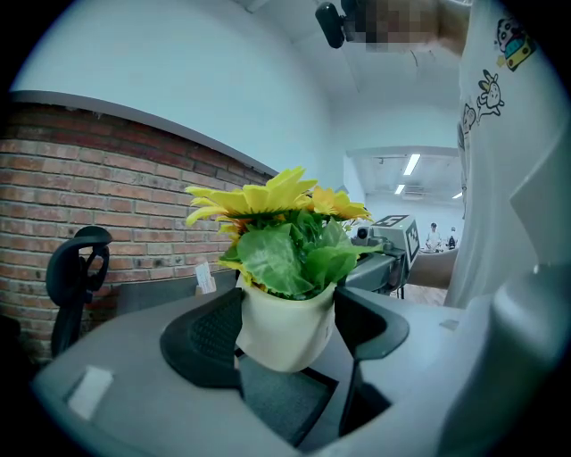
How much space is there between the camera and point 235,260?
0.078 m

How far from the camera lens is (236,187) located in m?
0.757

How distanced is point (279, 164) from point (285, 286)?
0.897 metres

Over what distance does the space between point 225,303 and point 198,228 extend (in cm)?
67.4

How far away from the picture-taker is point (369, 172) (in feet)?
11.670

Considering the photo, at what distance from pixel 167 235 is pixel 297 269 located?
667 millimetres

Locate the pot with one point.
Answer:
(285, 335)

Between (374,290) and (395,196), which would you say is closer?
(374,290)

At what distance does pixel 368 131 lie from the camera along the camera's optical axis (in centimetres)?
137.2

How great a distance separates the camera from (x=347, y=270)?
7.7 centimetres

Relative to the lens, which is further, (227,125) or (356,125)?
(356,125)

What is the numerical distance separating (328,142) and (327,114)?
0.462m

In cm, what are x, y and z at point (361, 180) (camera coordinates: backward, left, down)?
(-417.7, -259.6, -156.3)

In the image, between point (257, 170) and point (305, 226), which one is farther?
point (257, 170)

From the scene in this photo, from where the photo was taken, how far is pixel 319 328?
7.7cm

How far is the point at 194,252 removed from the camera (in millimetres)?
591

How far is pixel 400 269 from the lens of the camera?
0.448 ft

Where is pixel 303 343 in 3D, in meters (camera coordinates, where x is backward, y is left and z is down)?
(-0.073, -0.012, 0.079)
